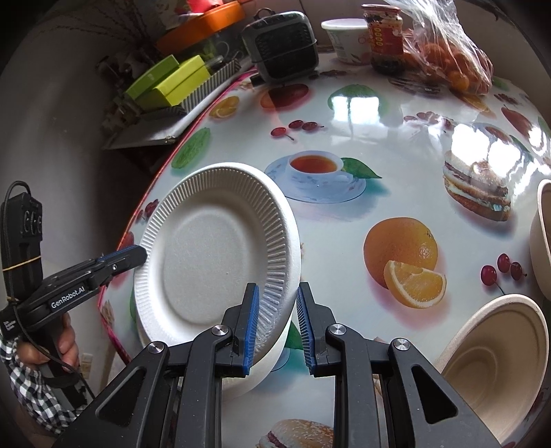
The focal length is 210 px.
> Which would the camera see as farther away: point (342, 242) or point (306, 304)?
point (342, 242)
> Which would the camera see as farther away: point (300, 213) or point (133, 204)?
point (133, 204)
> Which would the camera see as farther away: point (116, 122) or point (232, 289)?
point (116, 122)
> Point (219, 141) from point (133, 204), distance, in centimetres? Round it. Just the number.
97
